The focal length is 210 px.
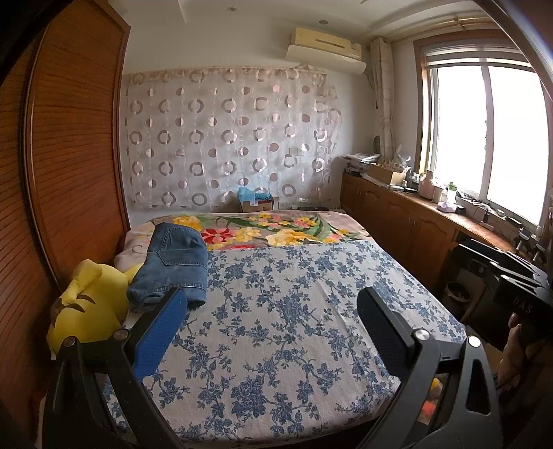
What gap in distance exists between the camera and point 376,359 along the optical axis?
0.269m

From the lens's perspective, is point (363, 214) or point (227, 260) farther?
point (363, 214)

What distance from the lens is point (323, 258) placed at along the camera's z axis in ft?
1.817

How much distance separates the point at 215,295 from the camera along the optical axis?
40.8cm

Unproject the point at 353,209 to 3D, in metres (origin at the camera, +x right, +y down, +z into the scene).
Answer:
(0.873, -0.239, 2.150)

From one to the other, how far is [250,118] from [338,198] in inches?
51.71

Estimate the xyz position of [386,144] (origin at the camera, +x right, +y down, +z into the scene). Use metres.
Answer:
(1.209, -0.921, 1.871)

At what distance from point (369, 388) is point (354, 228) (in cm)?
125.7

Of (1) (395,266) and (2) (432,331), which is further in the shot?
(1) (395,266)

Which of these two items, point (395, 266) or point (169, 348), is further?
point (395, 266)

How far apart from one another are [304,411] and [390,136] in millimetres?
2388

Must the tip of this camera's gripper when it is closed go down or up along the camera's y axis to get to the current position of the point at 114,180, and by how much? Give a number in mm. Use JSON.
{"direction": "up", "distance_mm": 328}

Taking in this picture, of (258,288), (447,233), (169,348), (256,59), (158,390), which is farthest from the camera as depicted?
(256,59)

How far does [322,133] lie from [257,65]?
989 millimetres

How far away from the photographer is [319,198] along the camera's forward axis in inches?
91.32

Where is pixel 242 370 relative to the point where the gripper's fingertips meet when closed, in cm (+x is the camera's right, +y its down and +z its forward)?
(-4.1, 16.3, 12.7)

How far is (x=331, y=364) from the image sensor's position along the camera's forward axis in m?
0.270

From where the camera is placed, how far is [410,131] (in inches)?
63.88

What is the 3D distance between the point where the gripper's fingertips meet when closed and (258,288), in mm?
318

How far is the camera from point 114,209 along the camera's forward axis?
956 millimetres

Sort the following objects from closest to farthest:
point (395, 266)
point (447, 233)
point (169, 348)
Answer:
1. point (169, 348)
2. point (395, 266)
3. point (447, 233)

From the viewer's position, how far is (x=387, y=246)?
167.0cm

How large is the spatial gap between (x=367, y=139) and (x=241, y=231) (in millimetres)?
1934

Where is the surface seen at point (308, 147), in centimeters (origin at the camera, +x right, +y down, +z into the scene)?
(37.9, -88.0, 208.0)

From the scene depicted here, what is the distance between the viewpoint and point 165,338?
0.084m

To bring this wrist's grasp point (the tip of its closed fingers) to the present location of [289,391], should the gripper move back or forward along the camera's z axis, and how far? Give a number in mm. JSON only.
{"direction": "forward", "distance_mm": 98}

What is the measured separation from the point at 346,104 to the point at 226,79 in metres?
1.311
